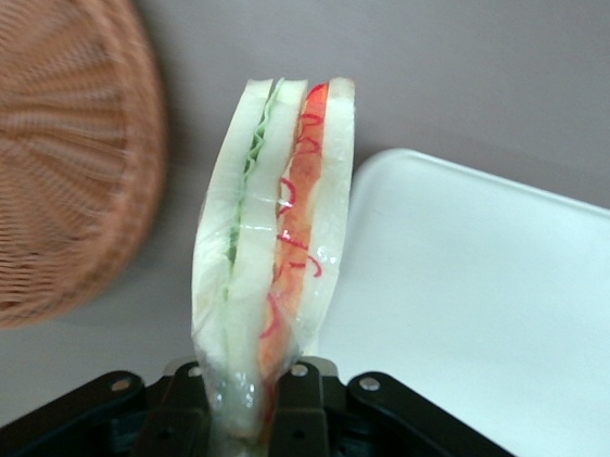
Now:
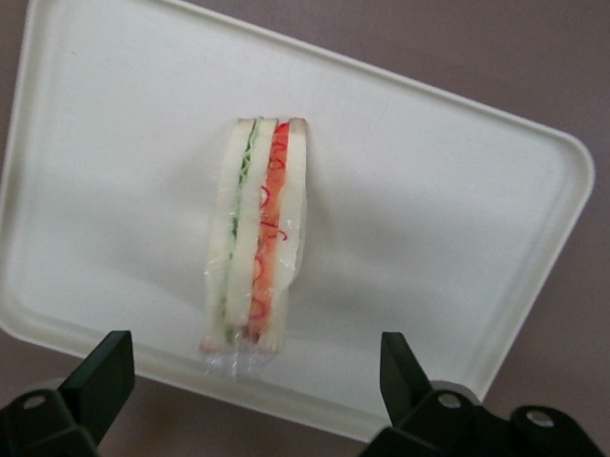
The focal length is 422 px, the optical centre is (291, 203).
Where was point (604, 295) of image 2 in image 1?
out of view
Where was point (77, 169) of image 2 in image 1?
[366, 305]
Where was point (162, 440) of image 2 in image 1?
out of view
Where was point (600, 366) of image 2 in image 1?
out of view
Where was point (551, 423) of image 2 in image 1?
on the gripper
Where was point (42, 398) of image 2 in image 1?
on the gripper
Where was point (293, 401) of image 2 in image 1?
out of view
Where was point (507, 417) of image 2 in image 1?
on the gripper
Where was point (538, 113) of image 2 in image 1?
out of view
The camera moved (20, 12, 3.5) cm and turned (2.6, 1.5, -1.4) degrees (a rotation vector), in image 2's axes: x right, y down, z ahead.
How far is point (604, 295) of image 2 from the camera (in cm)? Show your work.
In image 1: out of view, so can't triangulate
Depth by eye ~ 30.6 cm
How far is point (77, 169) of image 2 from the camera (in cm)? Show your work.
In image 1: (366, 305)
Lens distortion: small
Without the rotation = (366, 305) rotated by (-2.6, -1.5, 1.4) degrees = (353, 327)
Disparity in x = 353 - 77 = 276 px
Pixels from centre = 353 - 291 = 62 px
Depth = (focal length * move right - pixels from centre * move ahead) / disparity = (422 * 20 - 62 * 3.5) / 276 = (8440 - 217) / 276 = 8223 / 276 = 29.8 cm
